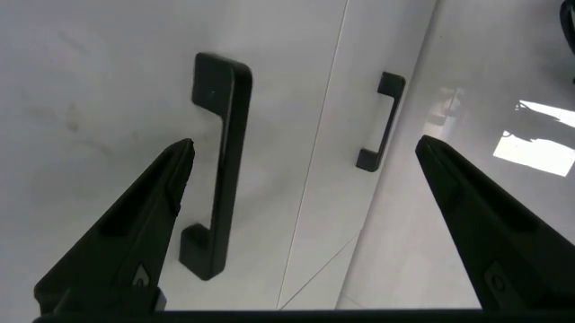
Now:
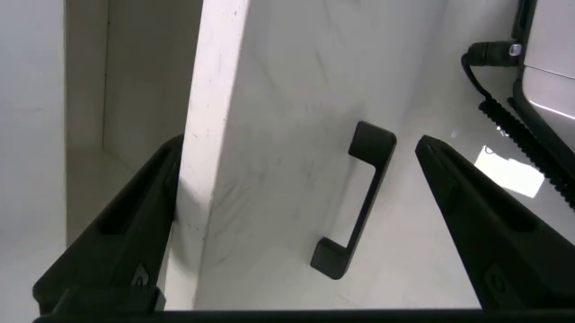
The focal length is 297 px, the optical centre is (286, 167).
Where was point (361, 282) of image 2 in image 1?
[396, 300]
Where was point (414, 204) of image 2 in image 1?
hidden
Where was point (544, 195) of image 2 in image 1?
out of view
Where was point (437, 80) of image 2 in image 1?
[494, 47]
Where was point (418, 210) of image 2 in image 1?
hidden
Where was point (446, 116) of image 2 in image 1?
[508, 94]
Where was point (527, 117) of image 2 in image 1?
out of view
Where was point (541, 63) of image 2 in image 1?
out of view
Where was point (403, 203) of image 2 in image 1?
hidden
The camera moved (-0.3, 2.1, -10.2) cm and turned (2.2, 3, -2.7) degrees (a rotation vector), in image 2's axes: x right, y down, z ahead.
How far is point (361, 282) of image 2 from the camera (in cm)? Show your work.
In image 1: (396, 300)
Lens distortion: small
Corrected for the turn = (396, 300) rotated by (-2.2, -3, 2.7) degrees = (374, 316)
Disparity in y = 316 − 282 = 34 px
Pixels from centre = 316 − 167 = 149 px
Depth = (focal length × move down − pixels from centre × move ahead) / disparity = (297 × 2.1 − 149 × (-10.2)) / 34 = (623.7 − (-1519.8)) / 34 = 2143.5 / 34 = 63.0 cm
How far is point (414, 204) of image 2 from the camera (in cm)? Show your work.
In image 1: hidden, so can't triangulate
Depth by eye ≈ 54.0 cm
